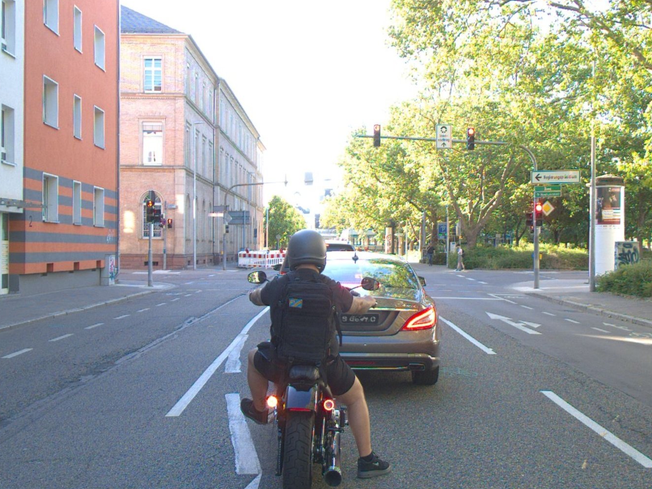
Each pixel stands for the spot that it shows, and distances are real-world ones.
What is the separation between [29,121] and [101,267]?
27.1 ft

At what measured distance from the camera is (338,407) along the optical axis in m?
4.60

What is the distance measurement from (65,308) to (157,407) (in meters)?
12.5

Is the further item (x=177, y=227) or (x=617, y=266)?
(x=177, y=227)

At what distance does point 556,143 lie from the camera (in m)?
50.4

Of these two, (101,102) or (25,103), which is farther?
(101,102)

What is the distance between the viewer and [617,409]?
24.9 ft

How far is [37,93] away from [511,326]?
1510cm

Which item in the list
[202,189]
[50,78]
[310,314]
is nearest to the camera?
[310,314]

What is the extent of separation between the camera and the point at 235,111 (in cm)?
7134

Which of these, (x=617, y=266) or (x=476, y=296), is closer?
(x=476, y=296)

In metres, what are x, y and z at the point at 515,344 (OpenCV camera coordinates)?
(3.03, 1.52, 12.58)

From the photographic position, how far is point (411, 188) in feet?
229

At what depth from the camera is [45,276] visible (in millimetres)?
24046

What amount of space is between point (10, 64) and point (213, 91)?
132 ft

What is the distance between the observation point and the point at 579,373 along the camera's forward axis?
985cm

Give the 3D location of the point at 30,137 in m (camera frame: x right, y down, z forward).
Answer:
(-8.25, -2.85, 22.36)

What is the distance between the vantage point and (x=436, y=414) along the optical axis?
7.37 metres

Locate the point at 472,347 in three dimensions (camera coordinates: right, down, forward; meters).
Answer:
(2.25, 1.50, 12.13)

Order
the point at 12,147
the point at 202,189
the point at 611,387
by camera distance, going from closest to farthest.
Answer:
1. the point at 611,387
2. the point at 12,147
3. the point at 202,189

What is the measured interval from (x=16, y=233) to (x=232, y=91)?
144 feet

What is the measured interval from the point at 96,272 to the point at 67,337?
1595cm

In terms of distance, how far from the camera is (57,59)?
24.5m
